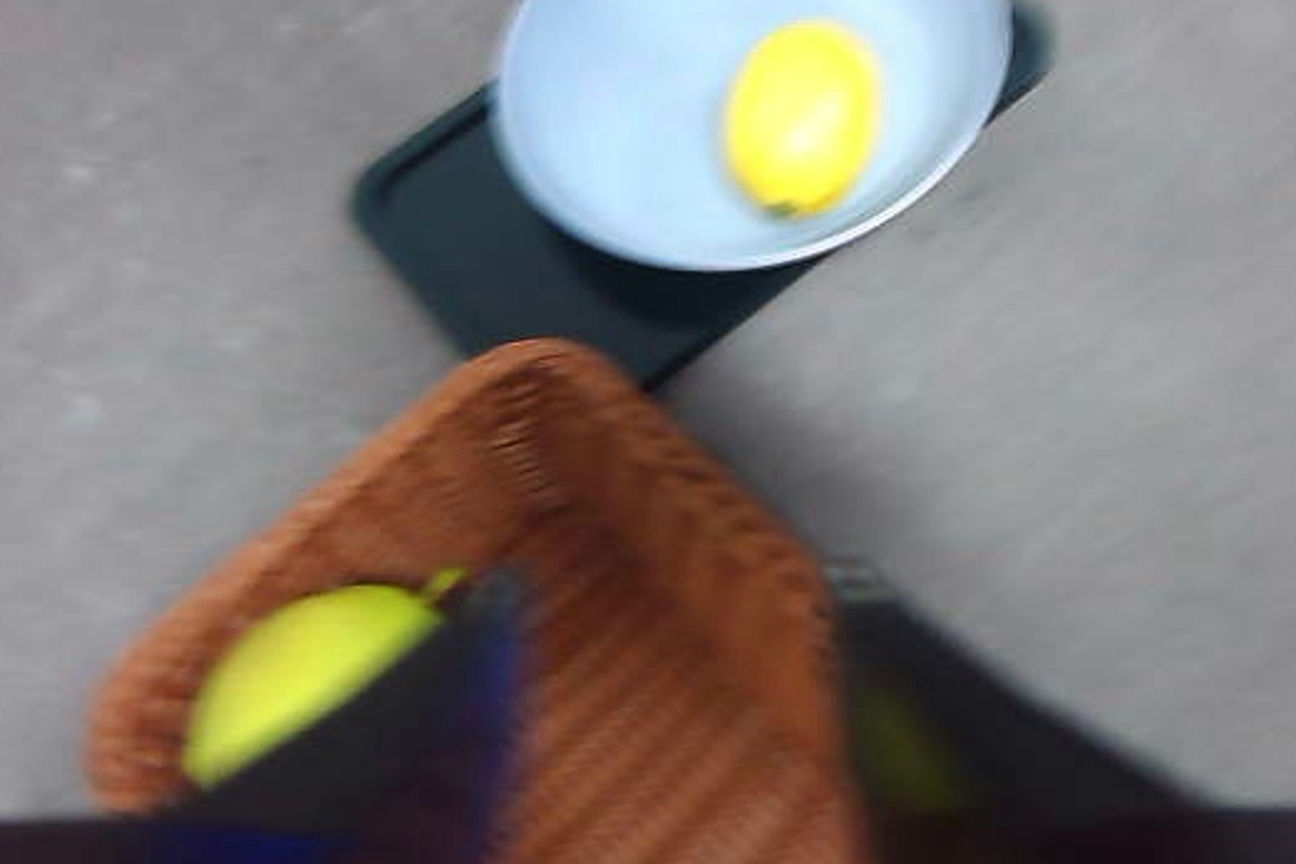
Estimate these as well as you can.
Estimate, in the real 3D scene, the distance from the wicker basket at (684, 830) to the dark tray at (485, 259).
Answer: About 23.9 cm.
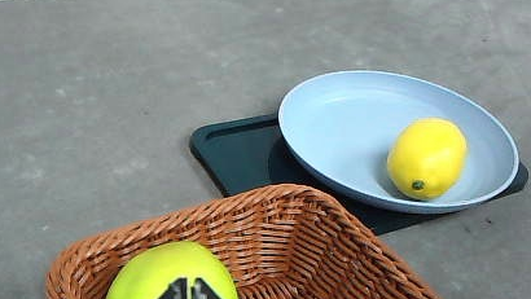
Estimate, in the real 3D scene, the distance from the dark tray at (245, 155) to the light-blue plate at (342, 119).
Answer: About 11.8 cm.
